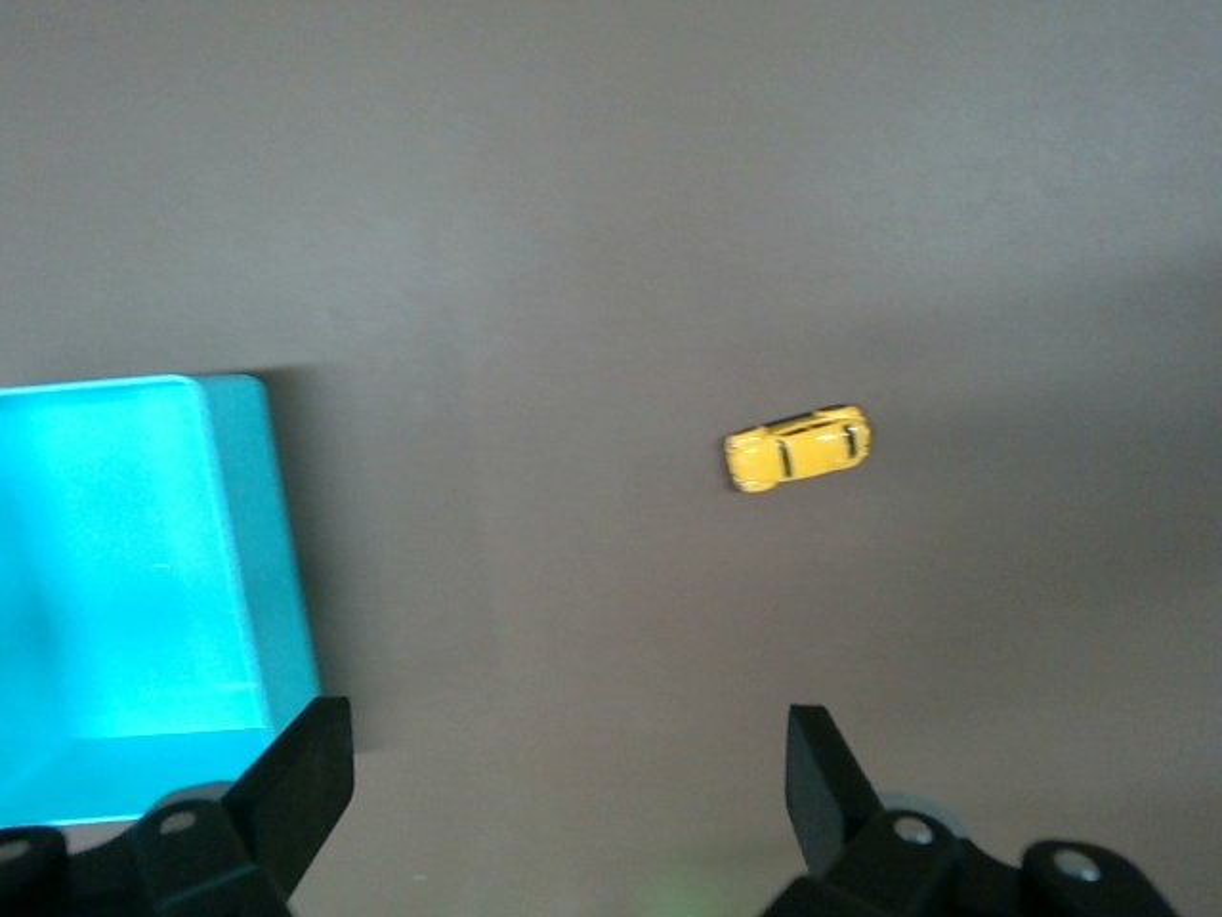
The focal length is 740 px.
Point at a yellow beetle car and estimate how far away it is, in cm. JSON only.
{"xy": [825, 440], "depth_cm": 54.2}
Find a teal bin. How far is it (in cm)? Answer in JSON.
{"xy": [159, 658], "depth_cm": 62.1}
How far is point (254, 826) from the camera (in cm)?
11.3
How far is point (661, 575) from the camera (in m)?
0.60
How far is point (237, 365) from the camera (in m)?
0.57
